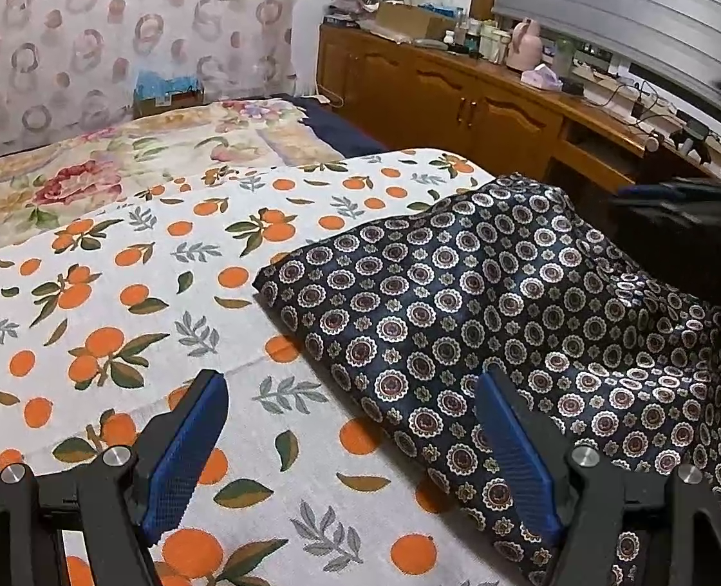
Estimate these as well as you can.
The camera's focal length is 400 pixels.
Question: The spot at [292, 327] — depth, in centimetres?
Answer: 22.8cm

Question: Is the distance from the camera to the spot at [562, 67] smaller than the distance from the camera to the spot at [241, 154]? (Y/N)
Answer: N

Question: what is distance between the spot at [241, 154] and the spot at [292, 327]
(Unit: centimetres)
Answer: 88.6cm

Question: The spot at [469, 106] is it farther from camera than the spot at [60, 458]? (Y/N)
Answer: Y

Question: Is the distance from the camera to the spot at [149, 402] smaller than the distance from the camera to the spot at [197, 55]? (Y/N)
Answer: Y

